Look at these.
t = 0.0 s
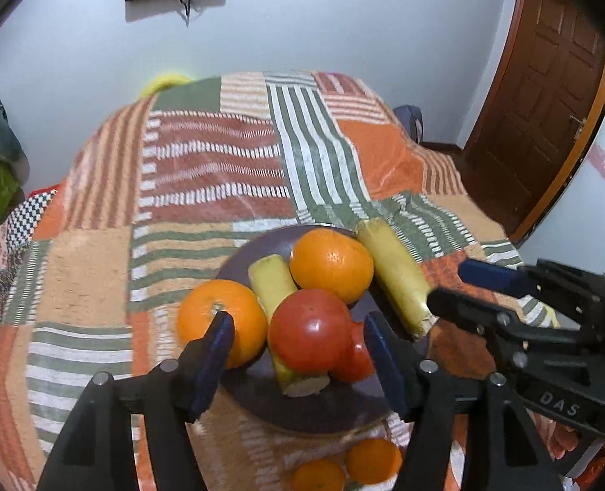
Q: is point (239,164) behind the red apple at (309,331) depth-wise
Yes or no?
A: yes
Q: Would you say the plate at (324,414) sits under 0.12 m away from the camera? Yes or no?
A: no
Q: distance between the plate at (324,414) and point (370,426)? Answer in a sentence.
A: I get 0.036 m.
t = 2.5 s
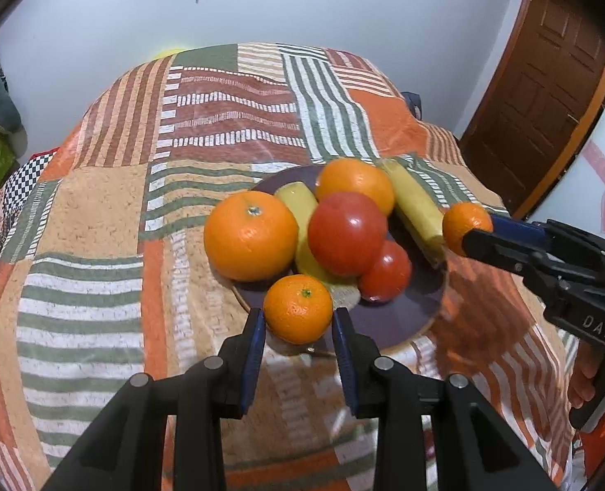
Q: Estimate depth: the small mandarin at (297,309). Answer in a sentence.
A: The camera is 0.110 m from the small mandarin at (297,309).
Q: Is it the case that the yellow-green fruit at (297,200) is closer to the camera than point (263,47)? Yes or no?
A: yes
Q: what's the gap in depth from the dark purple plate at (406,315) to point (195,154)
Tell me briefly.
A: Roughly 0.081 m farther from the camera.
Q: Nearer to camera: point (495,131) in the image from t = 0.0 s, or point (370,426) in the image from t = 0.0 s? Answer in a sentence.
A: Pretty sure it's point (370,426) in the image from t = 0.0 s.
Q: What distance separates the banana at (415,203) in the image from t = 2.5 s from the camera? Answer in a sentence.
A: It's 0.202 m away.
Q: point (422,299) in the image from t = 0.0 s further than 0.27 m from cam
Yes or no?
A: no
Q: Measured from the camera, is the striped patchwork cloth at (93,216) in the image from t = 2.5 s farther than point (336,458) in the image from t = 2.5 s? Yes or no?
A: yes
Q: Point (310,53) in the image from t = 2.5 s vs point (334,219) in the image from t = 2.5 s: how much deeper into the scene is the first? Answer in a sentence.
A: Depth difference is 0.289 m.
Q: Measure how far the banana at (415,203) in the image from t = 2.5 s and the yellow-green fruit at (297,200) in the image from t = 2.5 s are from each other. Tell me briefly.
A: Estimated: 0.102 m.
